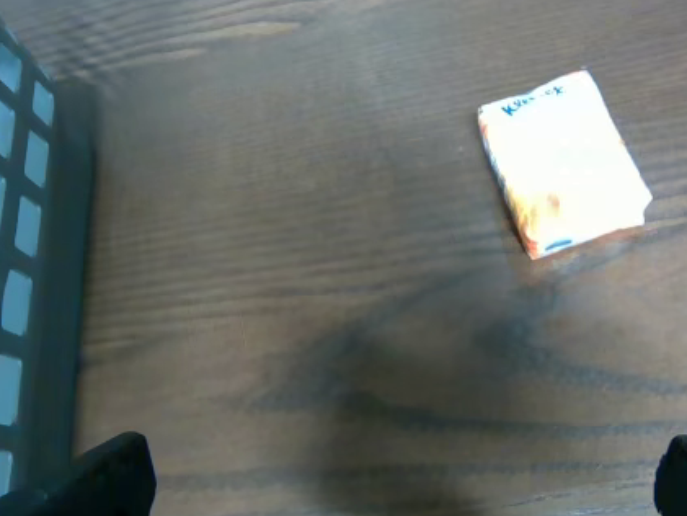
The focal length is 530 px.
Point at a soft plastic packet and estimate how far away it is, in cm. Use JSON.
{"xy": [580, 196], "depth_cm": 22.4}
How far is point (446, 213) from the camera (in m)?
0.257
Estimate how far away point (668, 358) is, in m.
0.217
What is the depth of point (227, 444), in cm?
23.5
